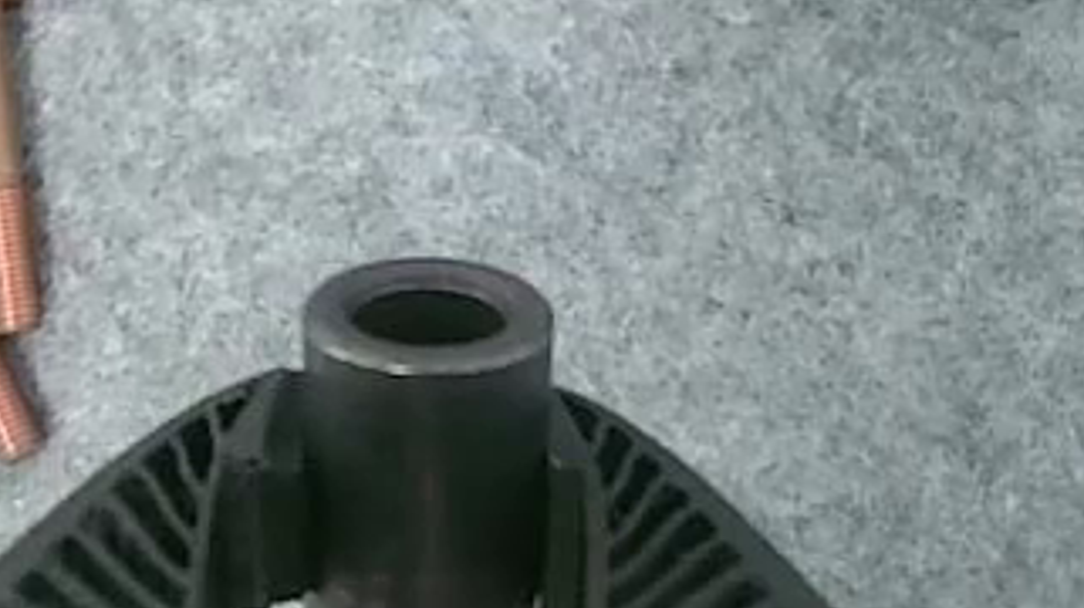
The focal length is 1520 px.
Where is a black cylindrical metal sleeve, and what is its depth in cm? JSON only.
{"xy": [430, 352], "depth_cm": 11.9}
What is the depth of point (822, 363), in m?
0.261
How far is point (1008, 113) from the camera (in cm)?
26.4
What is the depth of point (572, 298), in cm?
27.2
